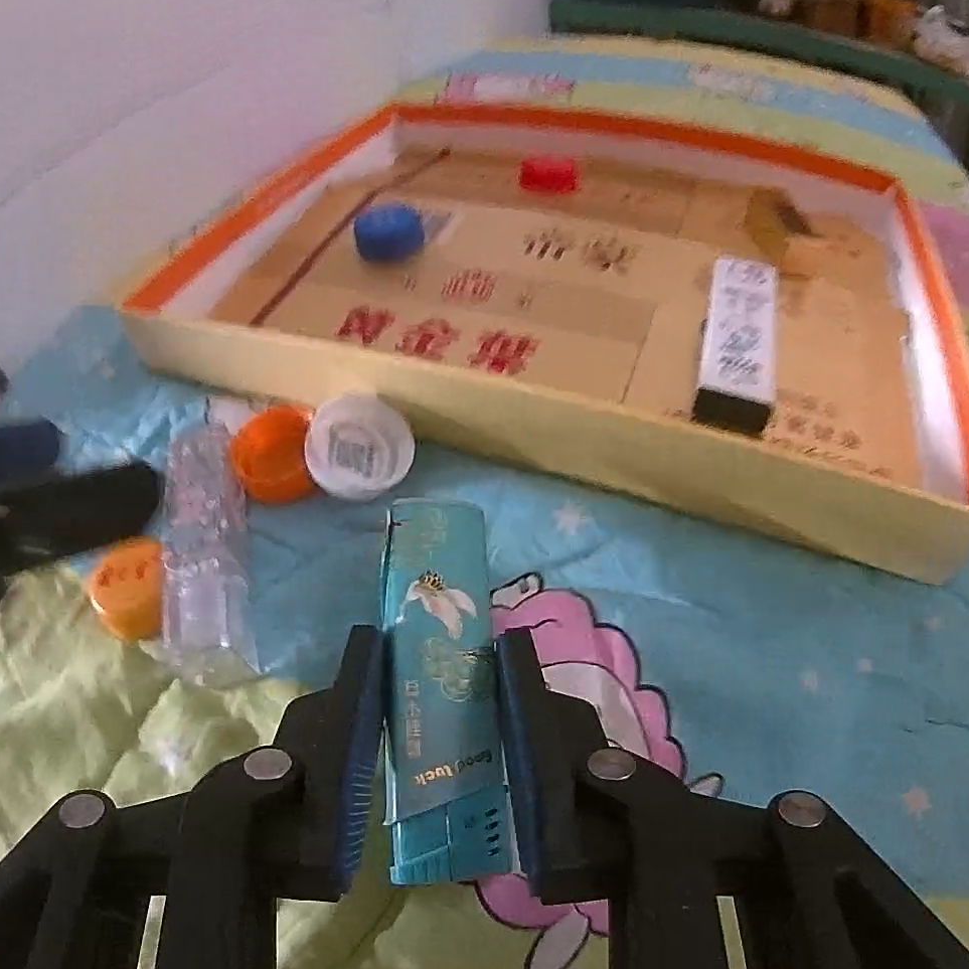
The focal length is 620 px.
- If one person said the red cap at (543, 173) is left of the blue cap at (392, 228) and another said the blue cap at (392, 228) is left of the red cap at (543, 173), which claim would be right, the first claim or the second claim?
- The second claim
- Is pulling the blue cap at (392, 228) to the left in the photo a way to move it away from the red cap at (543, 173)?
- Yes
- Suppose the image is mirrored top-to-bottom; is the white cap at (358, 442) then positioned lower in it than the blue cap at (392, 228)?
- No
